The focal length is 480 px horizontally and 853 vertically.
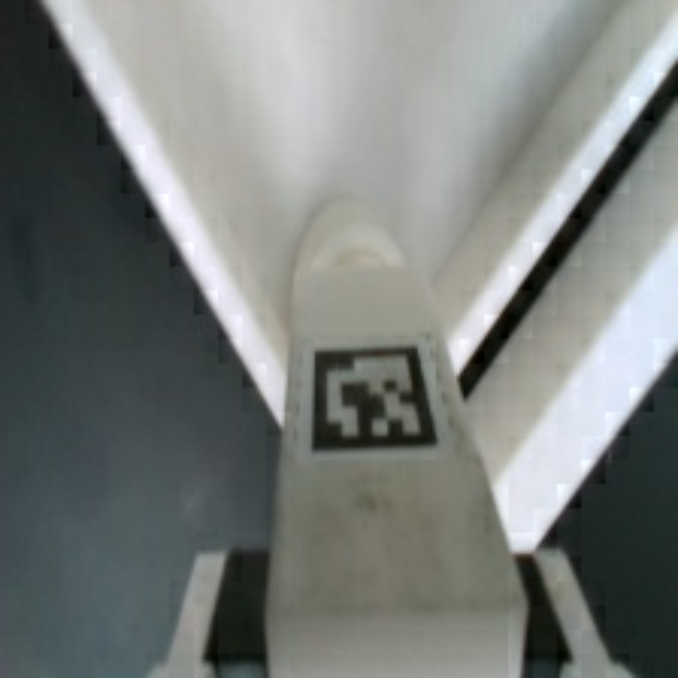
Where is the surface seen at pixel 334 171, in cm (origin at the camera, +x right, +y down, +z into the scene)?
(-0.3, -2.8, 14.5)

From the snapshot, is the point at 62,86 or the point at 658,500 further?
the point at 658,500

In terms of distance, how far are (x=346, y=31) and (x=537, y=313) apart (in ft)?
0.269

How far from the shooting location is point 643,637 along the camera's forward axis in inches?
7.99

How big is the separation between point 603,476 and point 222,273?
0.496 ft

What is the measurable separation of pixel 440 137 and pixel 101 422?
117mm

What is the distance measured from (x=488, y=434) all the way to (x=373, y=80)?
2.79 inches

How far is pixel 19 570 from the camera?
155 mm

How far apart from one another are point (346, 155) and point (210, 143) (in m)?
0.040

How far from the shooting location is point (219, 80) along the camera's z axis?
0.136 m

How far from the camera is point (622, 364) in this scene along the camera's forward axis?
0.143m

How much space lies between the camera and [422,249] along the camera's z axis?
15.4 centimetres

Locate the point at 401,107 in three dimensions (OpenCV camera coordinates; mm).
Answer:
(17, -39, 145)

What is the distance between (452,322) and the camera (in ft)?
0.489

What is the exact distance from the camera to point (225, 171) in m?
0.140

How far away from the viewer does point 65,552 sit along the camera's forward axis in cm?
15.6

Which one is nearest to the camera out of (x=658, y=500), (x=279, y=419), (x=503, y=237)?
(x=279, y=419)

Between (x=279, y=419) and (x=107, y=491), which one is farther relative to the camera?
(x=107, y=491)

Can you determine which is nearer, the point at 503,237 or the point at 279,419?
the point at 279,419

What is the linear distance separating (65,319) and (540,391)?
14.4cm

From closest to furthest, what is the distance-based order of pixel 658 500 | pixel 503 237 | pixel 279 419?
pixel 279 419
pixel 503 237
pixel 658 500

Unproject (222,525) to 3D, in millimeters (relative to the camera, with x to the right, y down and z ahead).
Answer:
(-41, 37, 163)

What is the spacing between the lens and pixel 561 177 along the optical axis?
0.144m
